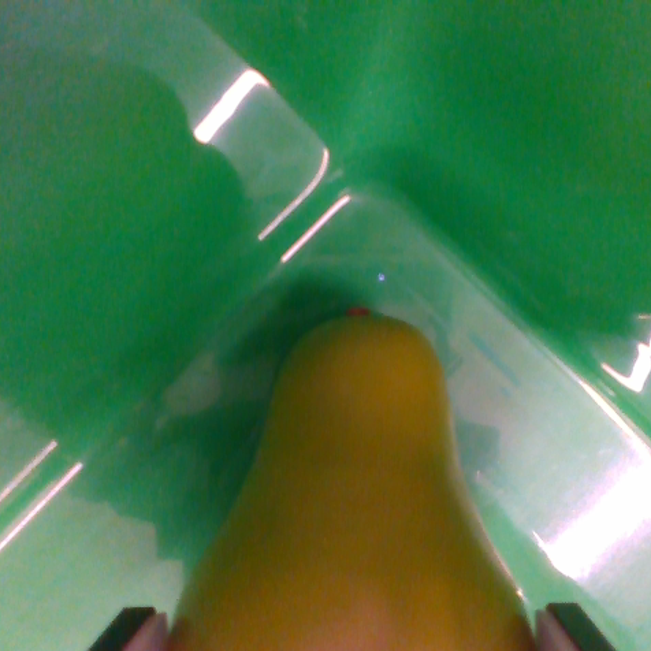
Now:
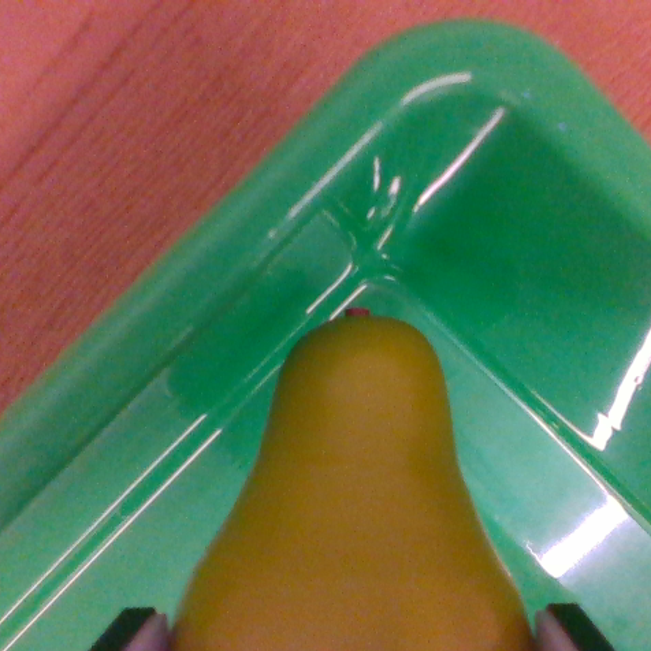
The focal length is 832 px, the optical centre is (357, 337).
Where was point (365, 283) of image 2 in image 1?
[347, 195]
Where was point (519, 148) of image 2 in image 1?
out of view
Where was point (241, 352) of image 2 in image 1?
[161, 298]
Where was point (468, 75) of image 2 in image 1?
out of view
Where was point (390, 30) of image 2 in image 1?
out of view
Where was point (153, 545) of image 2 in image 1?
[33, 586]
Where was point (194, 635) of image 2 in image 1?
on the gripper
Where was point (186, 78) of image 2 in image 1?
out of view
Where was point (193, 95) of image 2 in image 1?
out of view
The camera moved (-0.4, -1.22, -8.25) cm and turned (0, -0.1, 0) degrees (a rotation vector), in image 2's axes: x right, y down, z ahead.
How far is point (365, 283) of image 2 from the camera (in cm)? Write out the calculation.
In image 1: (347, 195)
Lens distortion: small
Corrected for the turn = (347, 195) rotated by (0, 0.1, 0) degrees = (348, 195)
Parallax in y = 195 - 283 = -88 px
Pixels from centre = 195 - 337 = -142 px
Depth = (focal length * move down - pixels from centre * move ahead) / parallax = (832 * (-1.22) - (-142) * (-8.25)) / (-88) = (-1015.04 - 1171.5) / (-88) = -2186.54 / (-88) = 24.8 cm
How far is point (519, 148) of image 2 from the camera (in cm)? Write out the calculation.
In image 1: out of view, so can't triangulate
Depth: about 14.1 cm
